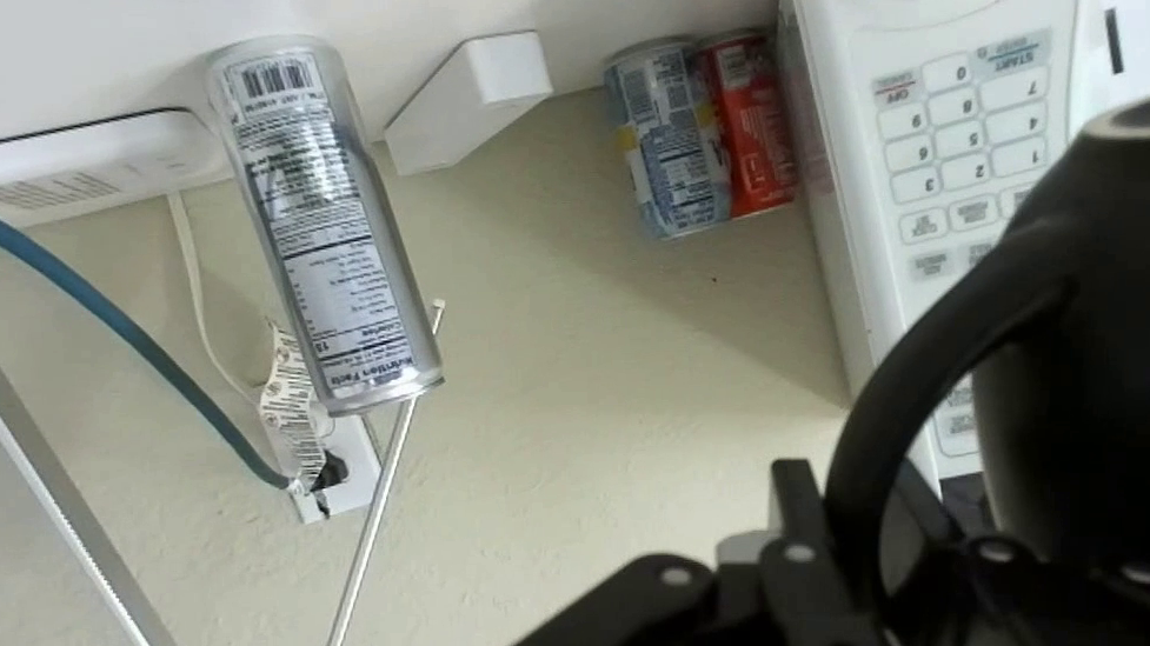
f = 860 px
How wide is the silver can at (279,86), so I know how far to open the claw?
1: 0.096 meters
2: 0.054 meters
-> 2: 0.054 meters
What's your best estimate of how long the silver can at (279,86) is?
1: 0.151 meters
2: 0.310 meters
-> 1: 0.151 meters
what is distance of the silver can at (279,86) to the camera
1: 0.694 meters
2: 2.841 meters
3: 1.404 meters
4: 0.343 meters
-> 4: 0.343 meters
